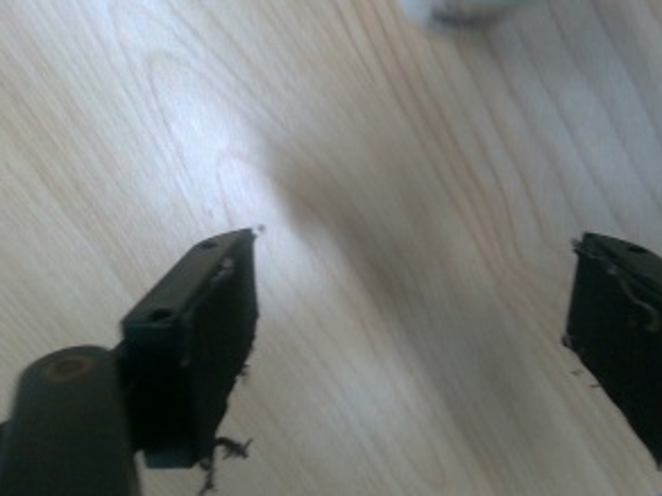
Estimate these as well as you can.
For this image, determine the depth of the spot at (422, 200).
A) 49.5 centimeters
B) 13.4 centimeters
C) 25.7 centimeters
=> B)
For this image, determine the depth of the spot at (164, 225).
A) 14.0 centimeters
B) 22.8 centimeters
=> A)
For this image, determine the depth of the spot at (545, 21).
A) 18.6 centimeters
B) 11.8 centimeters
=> B)
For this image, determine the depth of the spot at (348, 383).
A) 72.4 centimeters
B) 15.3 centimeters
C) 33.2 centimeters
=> B)
